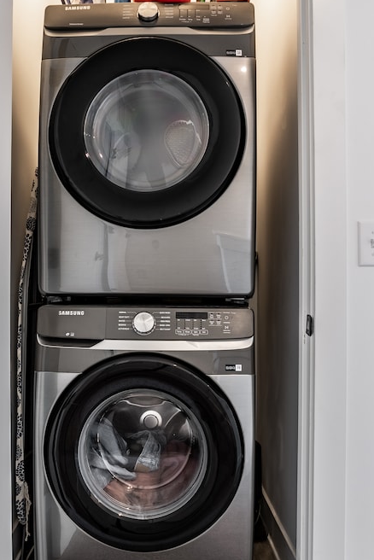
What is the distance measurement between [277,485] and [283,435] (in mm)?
228

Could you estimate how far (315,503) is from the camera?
1.51 meters

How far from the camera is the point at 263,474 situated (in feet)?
7.94

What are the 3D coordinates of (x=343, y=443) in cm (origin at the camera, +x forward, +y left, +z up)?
(151, -42, -44)

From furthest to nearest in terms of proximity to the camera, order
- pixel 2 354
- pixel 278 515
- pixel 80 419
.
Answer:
pixel 278 515
pixel 80 419
pixel 2 354

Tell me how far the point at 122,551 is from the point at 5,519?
0.43 m

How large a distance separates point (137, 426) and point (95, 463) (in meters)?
0.18

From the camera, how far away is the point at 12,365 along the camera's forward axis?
1.92m

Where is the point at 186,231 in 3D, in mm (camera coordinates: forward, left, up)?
(1680, 2, 146)

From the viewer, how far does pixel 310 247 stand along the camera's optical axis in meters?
1.53

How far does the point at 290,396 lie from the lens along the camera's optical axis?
6.34 ft

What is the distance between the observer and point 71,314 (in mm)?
1674

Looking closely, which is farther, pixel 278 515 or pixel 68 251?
pixel 278 515

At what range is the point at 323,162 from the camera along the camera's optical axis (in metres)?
1.51

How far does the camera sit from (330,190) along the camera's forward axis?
1.51m

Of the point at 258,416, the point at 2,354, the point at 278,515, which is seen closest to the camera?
the point at 2,354

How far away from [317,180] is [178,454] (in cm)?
92

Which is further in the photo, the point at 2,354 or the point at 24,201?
the point at 24,201

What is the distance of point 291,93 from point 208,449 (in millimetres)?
1214

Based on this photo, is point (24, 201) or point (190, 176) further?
point (24, 201)

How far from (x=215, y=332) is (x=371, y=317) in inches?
17.1

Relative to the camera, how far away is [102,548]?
1678 mm

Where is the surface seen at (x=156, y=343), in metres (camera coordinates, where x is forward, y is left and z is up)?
(1.65, 0.09, -0.19)
